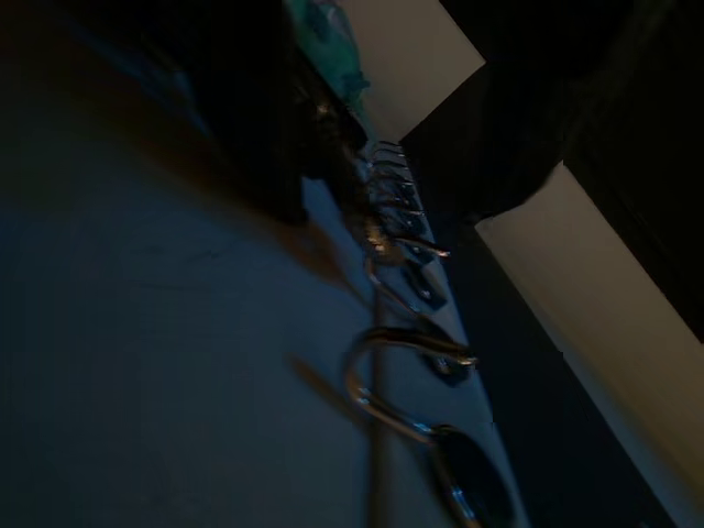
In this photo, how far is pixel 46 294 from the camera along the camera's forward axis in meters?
0.06

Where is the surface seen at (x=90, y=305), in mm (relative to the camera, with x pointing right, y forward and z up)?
(-39, 64, -5)

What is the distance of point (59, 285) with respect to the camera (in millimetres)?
63

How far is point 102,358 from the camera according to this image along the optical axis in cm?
6.1

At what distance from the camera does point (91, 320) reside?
6.3cm

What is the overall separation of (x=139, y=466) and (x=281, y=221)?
5.6 centimetres

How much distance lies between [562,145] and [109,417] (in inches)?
3.24

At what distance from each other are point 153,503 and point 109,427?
1.1 centimetres

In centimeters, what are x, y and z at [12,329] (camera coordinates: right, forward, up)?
(-4.4, 5.5, -0.8)

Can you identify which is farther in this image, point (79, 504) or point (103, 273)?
point (103, 273)

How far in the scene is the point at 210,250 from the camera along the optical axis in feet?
0.25

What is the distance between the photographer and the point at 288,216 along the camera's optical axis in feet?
0.32

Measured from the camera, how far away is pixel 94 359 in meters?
0.06

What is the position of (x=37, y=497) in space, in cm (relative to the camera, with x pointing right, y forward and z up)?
(-3.4, 4.6, -2.4)

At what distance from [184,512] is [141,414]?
0.01 meters

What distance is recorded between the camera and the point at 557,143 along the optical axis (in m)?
0.07

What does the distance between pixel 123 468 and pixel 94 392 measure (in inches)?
0.42

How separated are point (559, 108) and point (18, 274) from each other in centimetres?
8.4

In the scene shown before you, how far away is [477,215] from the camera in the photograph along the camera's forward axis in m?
0.09
